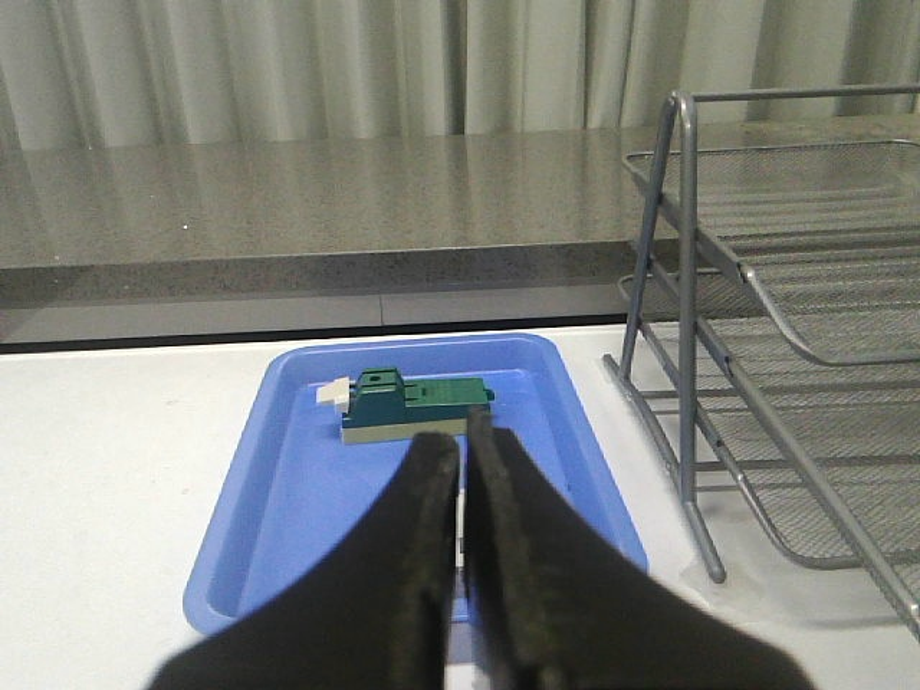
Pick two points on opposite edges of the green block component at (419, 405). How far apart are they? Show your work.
Actual size ≈ 10.9 cm
Endpoints: (348, 405), (488, 405)
Size in pixels = 488 - 348 = 140 px
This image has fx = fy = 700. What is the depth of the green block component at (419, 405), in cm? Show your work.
Distance = focal length · actual size / size in pixels = 700 · 10.9 / 140 = 54.5 cm
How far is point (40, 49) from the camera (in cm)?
116.3
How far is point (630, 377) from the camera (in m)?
0.631
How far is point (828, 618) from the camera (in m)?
0.398
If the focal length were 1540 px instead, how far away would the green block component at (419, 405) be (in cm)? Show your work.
Distance = focal length · actual size / size in pixels = 1540 · 10.9 / 140 = 119.9 cm
